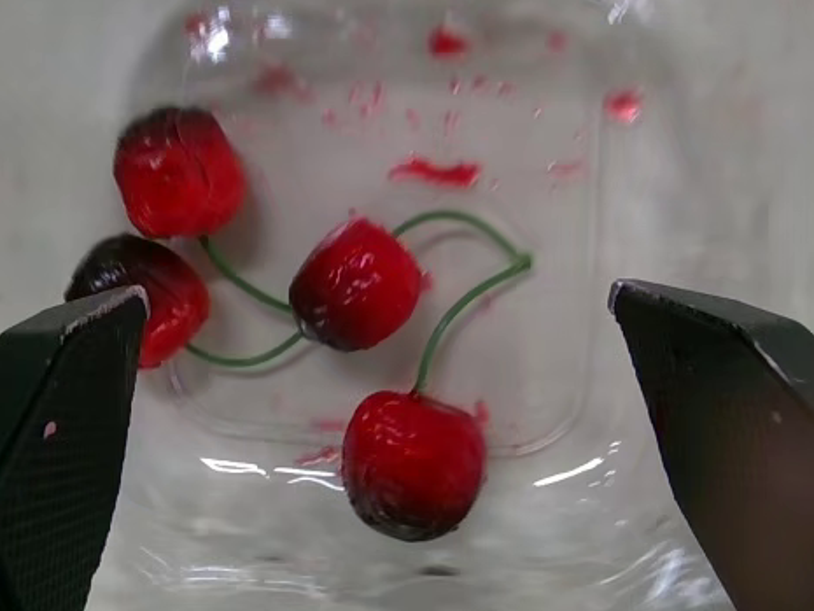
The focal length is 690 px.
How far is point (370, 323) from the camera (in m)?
0.145
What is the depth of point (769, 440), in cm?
6.7
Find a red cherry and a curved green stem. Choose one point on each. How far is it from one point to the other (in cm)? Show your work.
Red cherry: pixel (415, 454), depth ≈ 13.8 cm
Curved green stem: pixel (524, 261), depth ≈ 15.2 cm
Offset in the image plane ≈ 4.6 cm
Depth offset = 15.2 − 13.8 = 1.4 cm
Distance = √(offset in the image plane² + depth offset²) = √(4.6² + 1.4²) = 4.8 cm
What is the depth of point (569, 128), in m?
0.151
